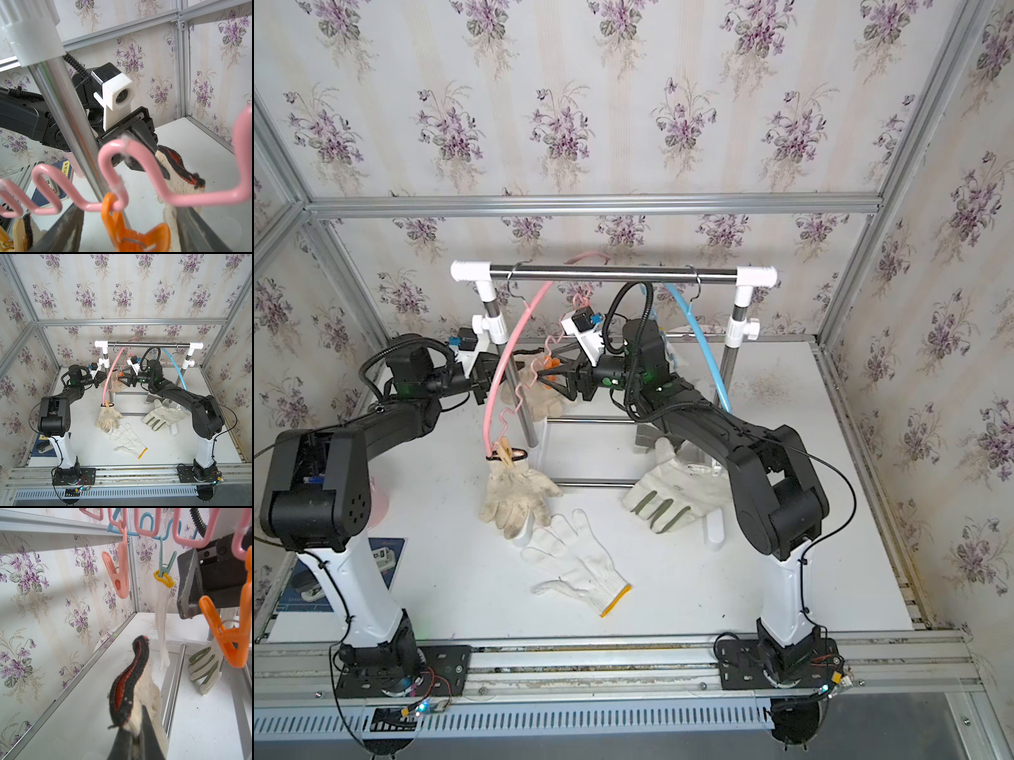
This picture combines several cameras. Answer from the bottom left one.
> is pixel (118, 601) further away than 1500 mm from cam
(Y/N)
N.
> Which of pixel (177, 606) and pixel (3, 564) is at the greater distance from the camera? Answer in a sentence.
Pixel (3, 564) is further.
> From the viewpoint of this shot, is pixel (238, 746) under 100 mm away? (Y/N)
N.
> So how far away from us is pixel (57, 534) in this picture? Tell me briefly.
Depth: 414 mm.
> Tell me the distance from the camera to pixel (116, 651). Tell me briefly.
Estimated at 545 mm.
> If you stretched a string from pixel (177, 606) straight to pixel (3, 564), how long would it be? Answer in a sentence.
I'd say 378 mm.
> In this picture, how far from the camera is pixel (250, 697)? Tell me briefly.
306 mm or so.
